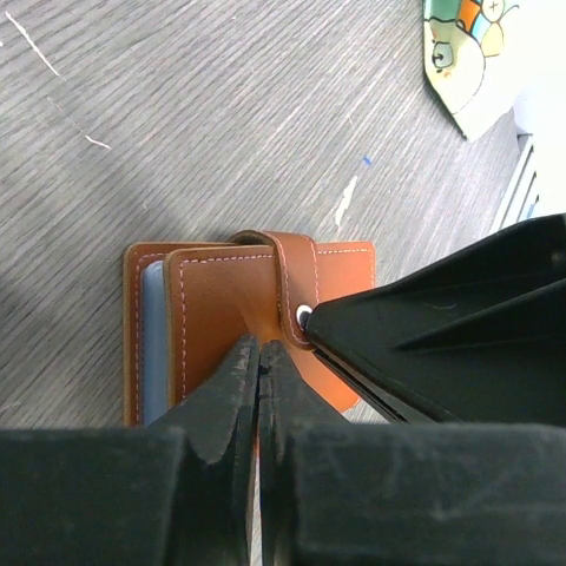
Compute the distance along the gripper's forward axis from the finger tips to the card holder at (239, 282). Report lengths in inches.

About 0.5 in.

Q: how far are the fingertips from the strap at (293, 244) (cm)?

Roughly 3.6 cm.

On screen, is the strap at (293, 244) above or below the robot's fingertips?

Above.

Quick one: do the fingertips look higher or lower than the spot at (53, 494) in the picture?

Higher.

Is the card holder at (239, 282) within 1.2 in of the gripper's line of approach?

Yes

